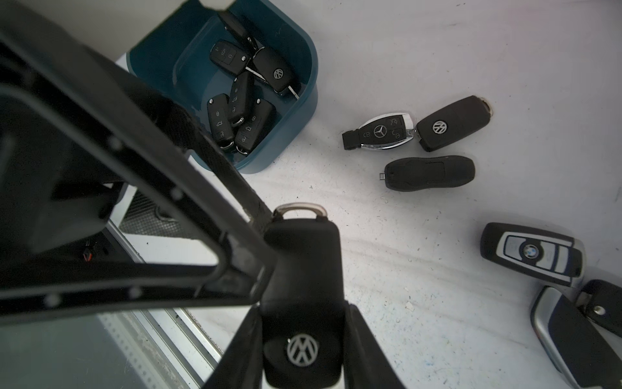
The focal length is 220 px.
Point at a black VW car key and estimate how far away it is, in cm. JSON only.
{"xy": [456, 120], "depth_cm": 21.8}
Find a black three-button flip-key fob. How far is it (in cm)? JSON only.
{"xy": [223, 134], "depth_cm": 28.1}
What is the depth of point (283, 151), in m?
0.28
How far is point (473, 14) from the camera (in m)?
0.24
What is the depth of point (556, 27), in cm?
22.1
